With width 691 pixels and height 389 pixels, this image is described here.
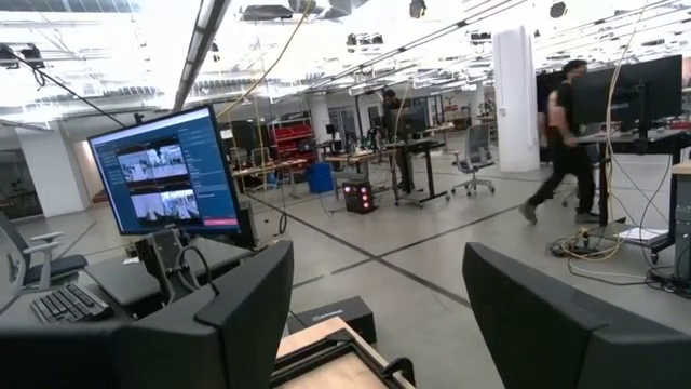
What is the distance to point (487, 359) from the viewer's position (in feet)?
6.736

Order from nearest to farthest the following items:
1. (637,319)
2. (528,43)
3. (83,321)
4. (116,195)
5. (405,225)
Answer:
(637,319), (83,321), (116,195), (405,225), (528,43)

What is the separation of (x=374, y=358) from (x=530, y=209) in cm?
380.1

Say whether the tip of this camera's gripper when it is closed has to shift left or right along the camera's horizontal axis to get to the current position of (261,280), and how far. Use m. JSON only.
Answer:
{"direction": "left", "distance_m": 0.029}

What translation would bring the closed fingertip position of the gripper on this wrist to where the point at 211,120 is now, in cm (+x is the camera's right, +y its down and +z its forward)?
(-42.5, -25.0, 96.9)

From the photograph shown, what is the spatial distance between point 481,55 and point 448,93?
73.3cm

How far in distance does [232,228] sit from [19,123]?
5.384 m

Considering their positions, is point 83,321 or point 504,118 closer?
point 83,321

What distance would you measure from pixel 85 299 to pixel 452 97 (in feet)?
18.563

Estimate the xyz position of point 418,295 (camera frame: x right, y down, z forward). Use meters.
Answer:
(0.602, 0.823, 2.886)

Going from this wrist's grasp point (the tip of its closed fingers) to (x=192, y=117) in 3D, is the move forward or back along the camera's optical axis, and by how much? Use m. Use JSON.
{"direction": "forward", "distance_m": 0.995}

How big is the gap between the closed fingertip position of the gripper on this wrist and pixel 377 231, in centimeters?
453.0

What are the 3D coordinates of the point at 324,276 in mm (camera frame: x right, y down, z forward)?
(-210, 805, 3515)

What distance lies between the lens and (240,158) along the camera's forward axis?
5932 millimetres

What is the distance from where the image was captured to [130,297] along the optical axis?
1.082 metres

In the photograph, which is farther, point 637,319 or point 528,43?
point 528,43

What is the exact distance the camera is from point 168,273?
52.8 centimetres

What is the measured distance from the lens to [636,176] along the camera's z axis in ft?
9.883

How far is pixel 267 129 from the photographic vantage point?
5.787 metres

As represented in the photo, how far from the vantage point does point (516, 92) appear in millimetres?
5289

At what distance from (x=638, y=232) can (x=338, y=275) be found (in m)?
2.675

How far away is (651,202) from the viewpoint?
9.754ft

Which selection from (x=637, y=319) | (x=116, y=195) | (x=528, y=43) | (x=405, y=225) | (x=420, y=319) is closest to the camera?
(x=637, y=319)

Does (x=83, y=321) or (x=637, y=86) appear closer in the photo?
(x=83, y=321)

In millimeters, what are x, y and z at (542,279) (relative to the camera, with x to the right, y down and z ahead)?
(44, 19, 78)

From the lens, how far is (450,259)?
11.354ft

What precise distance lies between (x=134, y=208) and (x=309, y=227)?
3840 mm
